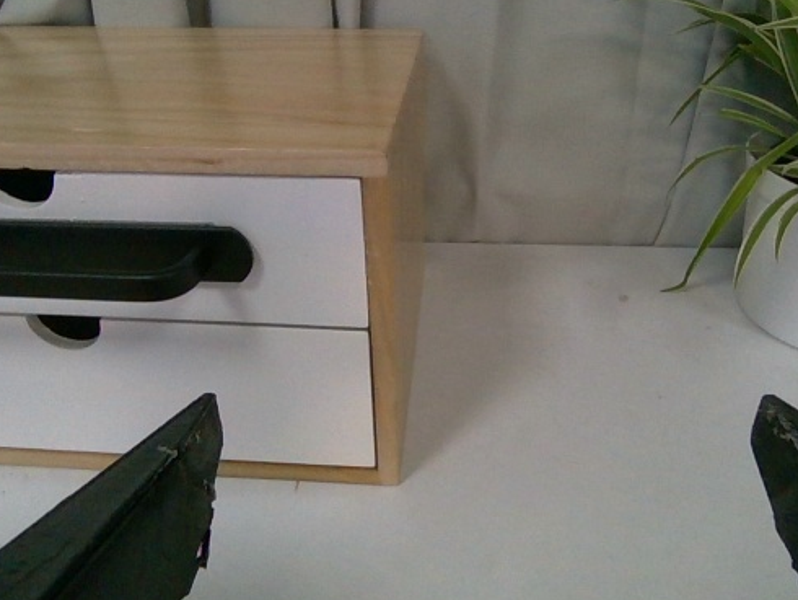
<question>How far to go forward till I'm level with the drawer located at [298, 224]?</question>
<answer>18.5 cm</answer>
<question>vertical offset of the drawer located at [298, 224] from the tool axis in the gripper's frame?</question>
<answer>down by 6.1 cm</answer>
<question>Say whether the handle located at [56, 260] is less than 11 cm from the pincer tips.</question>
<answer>no</answer>
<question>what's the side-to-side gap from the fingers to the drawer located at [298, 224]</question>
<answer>left by 6.3 cm</answer>
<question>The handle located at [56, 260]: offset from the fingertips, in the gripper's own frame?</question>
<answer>left by 16.8 cm, down by 7.0 cm, forward by 16.9 cm</answer>
